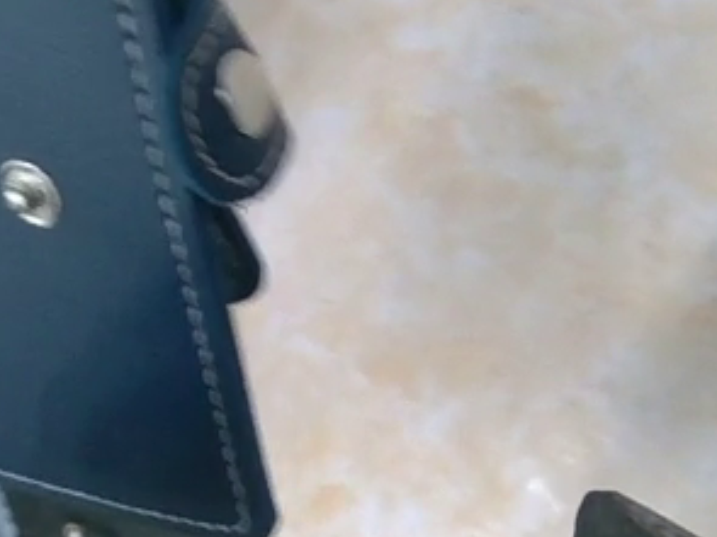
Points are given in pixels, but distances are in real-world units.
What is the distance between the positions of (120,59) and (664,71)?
0.242 metres

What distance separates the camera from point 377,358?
1.216 feet

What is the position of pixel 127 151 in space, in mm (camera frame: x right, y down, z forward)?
(-27, -13, 121)

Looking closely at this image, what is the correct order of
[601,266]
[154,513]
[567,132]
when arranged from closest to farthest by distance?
[154,513] → [601,266] → [567,132]

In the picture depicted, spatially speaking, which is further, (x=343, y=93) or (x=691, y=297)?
(x=343, y=93)

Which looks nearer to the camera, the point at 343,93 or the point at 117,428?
the point at 117,428

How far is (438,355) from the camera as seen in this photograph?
35.3cm

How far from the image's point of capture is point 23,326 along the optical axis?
14.5 cm

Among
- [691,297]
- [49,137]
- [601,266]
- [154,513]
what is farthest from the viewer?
[601,266]

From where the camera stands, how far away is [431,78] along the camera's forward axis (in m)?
0.389

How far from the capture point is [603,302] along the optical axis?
317mm

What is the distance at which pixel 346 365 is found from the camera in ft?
1.249

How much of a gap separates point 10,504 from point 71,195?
0.406m

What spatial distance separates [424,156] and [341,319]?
2.58 inches

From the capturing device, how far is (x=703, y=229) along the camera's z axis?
0.993 ft

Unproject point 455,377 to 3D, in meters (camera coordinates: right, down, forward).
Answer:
(0.031, 0.036, 0.346)

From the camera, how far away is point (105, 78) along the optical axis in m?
0.118

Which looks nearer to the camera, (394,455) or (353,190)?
(394,455)

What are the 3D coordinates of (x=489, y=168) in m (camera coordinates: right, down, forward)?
(0.043, -0.032, 0.360)

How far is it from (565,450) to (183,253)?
0.213 metres

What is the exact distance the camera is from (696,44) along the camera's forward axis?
320 millimetres

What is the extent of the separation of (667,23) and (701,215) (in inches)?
2.49

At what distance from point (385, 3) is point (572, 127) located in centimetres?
10.9
